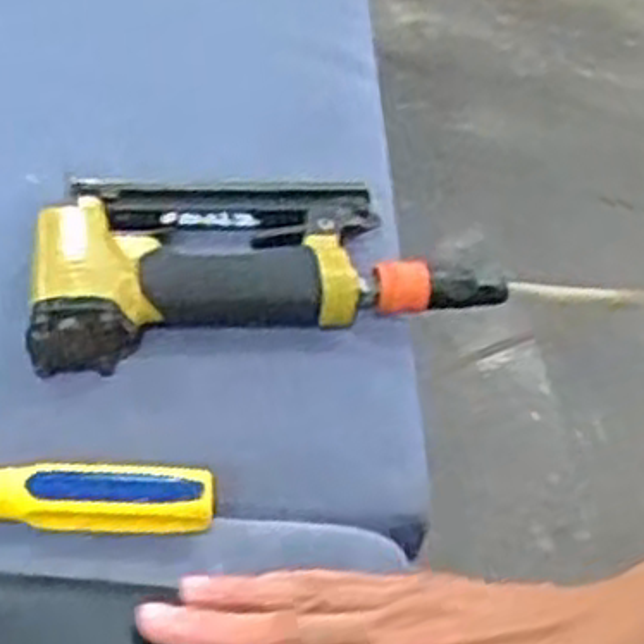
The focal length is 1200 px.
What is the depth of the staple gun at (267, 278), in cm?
67.1
